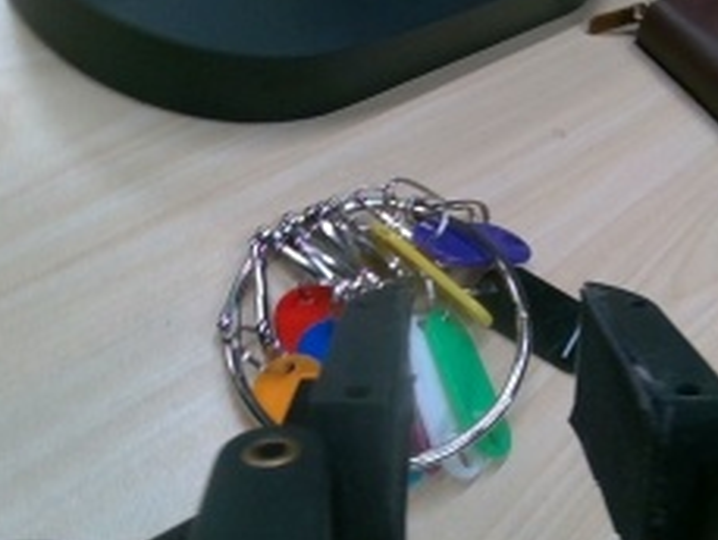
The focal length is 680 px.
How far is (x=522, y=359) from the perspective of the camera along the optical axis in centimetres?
18.9

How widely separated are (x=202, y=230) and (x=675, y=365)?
0.161m

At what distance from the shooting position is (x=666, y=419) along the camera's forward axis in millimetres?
70

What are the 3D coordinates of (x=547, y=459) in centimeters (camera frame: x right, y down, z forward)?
(5.6, 5.6, 19.5)

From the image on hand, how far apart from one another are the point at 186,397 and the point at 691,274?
0.619ft

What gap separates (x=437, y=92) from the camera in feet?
0.894

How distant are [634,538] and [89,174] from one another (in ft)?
0.616

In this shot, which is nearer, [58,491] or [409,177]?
[58,491]

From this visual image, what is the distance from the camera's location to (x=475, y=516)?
181 mm

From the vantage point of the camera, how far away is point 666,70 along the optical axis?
323 millimetres

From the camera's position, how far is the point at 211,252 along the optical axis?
20.9 centimetres

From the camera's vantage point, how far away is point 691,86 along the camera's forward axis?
0.313 metres

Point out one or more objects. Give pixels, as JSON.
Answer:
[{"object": "ring", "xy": [525, 337]}]

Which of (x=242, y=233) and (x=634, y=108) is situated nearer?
(x=242, y=233)

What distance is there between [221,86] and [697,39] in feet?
0.725

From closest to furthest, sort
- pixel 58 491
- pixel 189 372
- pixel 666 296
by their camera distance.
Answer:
pixel 58 491
pixel 189 372
pixel 666 296

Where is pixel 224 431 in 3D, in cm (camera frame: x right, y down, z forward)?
(-3.5, 4.2, 18.0)

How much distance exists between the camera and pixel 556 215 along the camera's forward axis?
0.824 feet
